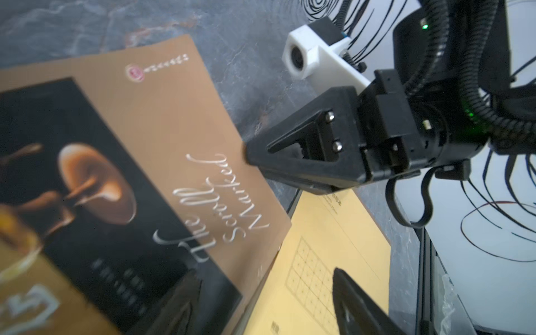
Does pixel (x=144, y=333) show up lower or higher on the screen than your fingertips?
In the shot, pixel (x=144, y=333) appears lower than the fingertips.

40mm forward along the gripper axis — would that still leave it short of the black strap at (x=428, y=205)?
Yes

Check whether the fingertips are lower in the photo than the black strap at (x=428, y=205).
Yes.

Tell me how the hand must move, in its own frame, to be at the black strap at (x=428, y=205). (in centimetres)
Go 15.4cm right, 2.0cm down and 8.1cm forward.

